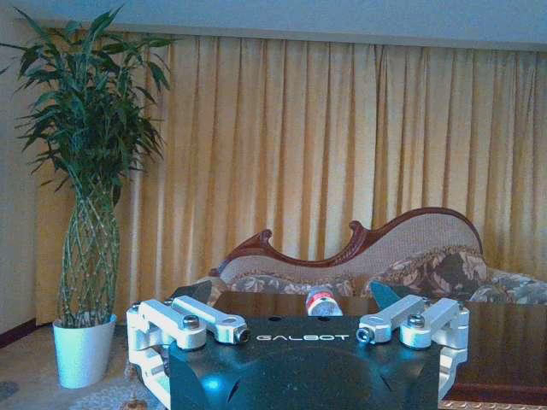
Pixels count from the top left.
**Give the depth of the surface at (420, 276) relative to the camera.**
Around 1.84 m.

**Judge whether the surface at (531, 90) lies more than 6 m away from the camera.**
no

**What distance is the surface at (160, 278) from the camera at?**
Roughly 2.63 m from the viewpoint.

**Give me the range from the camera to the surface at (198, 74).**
I'd say 2.63 m.

